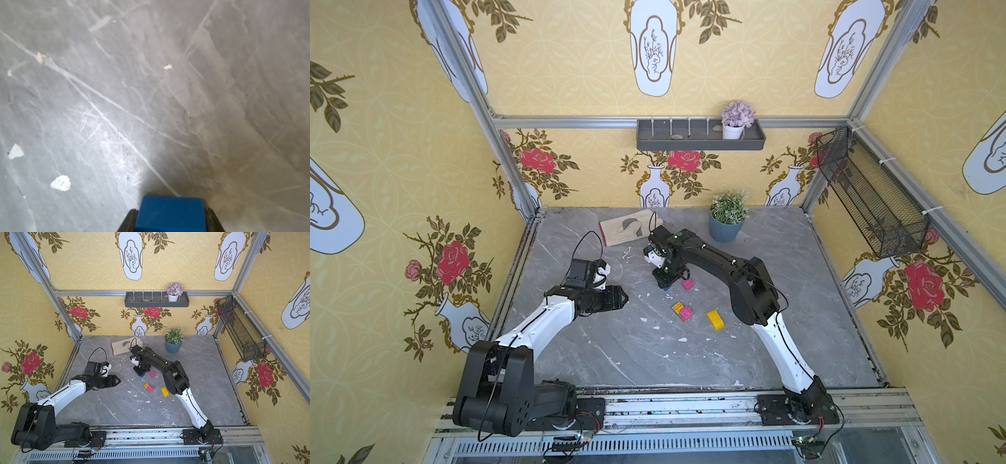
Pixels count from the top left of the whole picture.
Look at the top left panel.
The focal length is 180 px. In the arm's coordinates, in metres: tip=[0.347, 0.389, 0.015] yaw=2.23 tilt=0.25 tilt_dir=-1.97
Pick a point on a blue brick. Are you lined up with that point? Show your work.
Blue brick: pixel (171, 221)
Spot straight below the gripper: (167, 218)
Offset right in the image ≈ 0.004 m
Offset up in the image ≈ 0.010 m
Image right, in the arm's axes = (cos(yaw), sin(yaw)) = (cos(2.23), sin(2.23)) = (-0.612, 0.790)
Image up, in the arm's axes = (-sin(yaw), cos(yaw)) = (-0.790, -0.612)
Move = offset right × image right + offset up × image up = 0.004 × (-0.612, 0.790) + 0.010 × (-0.790, -0.612) = (-0.010, -0.003) m
New position = tip + move = (0.347, 0.389) + (-0.010, -0.003) = (0.337, 0.386) m
Length of the move = √((-0.010)² + (-0.003)²) = 0.010 m
Lined up (within 0.02 m)? 0.010 < 0.02, so yes
